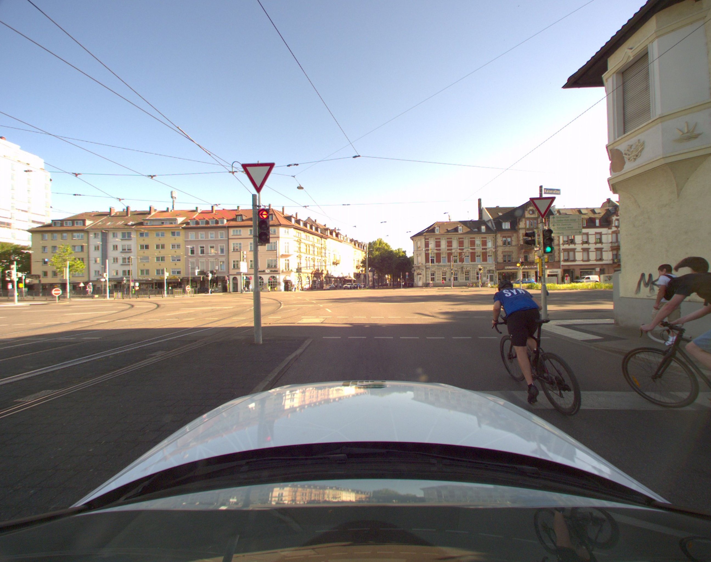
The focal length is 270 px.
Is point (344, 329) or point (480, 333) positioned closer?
point (480, 333)

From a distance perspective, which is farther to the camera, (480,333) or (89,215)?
(89,215)

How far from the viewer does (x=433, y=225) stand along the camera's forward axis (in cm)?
6085

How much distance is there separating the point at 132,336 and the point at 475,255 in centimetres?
5917

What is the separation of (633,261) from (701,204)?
6.02 feet

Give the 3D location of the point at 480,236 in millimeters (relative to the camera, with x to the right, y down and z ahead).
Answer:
(25971, -9130, 57373)

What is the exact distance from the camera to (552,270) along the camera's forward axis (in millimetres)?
56970

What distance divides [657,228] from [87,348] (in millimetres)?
13809

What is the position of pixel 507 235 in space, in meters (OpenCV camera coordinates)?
(31.72, -9.37, 57.26)

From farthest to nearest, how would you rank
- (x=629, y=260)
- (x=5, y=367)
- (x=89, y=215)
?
(x=89, y=215) > (x=629, y=260) > (x=5, y=367)

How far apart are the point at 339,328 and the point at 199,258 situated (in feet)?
201

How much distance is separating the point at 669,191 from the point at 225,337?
1151 cm

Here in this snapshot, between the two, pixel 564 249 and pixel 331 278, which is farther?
pixel 331 278

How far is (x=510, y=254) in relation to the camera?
57234mm

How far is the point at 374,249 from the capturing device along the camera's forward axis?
6754 cm

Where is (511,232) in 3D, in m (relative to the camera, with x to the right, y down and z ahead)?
(32.55, -9.86, 57.18)

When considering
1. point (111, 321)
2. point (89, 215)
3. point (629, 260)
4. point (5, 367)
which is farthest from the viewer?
point (89, 215)

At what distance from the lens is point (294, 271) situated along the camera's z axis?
5956cm

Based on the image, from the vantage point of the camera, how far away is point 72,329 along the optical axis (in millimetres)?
9002

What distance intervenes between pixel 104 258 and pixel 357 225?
67.9 meters

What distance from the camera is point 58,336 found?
7.63m

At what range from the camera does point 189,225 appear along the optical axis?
58771 mm

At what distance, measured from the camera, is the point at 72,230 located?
58.1 m
